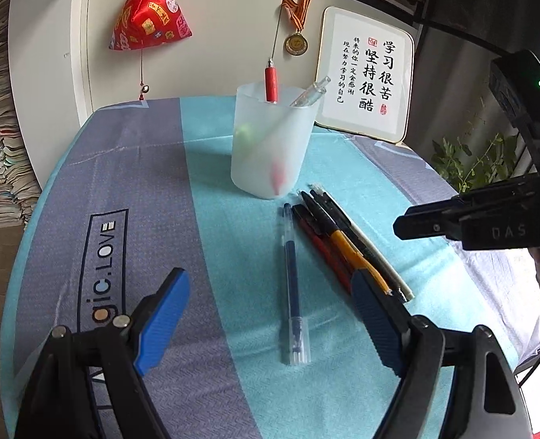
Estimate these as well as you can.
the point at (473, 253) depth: 22.4 centimetres
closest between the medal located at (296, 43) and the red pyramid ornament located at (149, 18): the red pyramid ornament
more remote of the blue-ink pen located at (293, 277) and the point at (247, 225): the point at (247, 225)
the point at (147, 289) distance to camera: 14.9 centimetres
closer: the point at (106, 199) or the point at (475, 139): the point at (106, 199)
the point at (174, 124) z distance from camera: 32.2 centimetres
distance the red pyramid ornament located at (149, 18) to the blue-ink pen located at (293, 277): 51.4 centimetres
